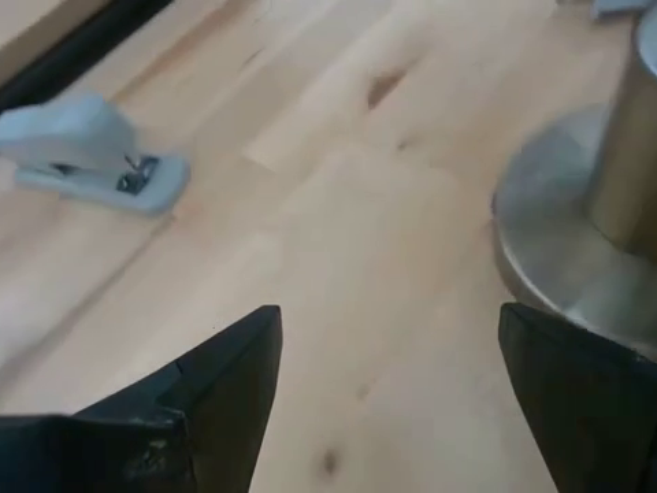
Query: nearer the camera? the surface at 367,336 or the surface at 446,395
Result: the surface at 446,395
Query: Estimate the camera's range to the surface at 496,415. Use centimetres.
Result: 12.8 cm
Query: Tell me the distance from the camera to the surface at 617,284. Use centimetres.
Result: 13.4 cm
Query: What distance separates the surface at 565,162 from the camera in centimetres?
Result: 16.0 cm
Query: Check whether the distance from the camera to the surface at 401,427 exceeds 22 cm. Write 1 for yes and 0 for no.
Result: 0
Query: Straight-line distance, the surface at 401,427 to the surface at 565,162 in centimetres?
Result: 11.2 cm
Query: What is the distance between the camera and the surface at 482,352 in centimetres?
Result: 14.0 cm
